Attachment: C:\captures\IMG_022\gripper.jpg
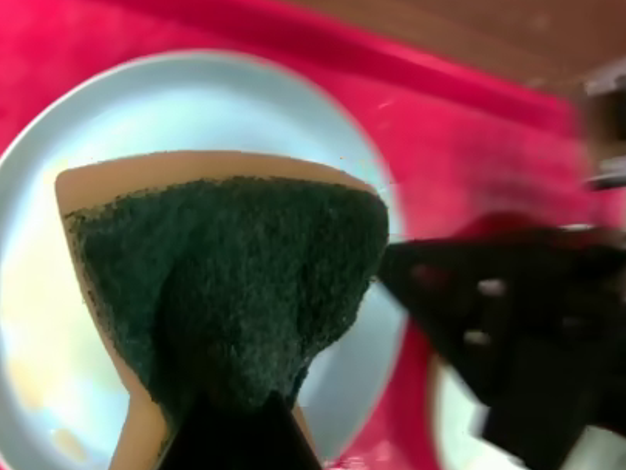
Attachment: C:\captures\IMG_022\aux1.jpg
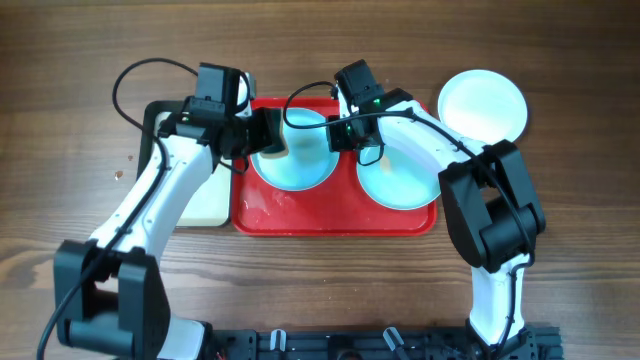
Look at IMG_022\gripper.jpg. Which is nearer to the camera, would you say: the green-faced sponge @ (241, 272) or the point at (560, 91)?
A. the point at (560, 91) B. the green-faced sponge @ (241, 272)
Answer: B
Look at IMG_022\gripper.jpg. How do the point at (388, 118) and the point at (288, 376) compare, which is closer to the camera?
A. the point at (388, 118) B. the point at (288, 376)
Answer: B
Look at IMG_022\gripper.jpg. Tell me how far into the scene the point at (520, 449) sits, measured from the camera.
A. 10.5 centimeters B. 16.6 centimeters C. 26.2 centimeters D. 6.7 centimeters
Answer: B
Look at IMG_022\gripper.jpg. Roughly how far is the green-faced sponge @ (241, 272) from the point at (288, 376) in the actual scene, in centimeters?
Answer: 2.1 centimeters.
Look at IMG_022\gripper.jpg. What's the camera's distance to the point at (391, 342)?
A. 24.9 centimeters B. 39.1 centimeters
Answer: A
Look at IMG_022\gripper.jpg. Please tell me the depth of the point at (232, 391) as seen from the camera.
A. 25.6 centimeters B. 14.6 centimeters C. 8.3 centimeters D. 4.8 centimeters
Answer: C
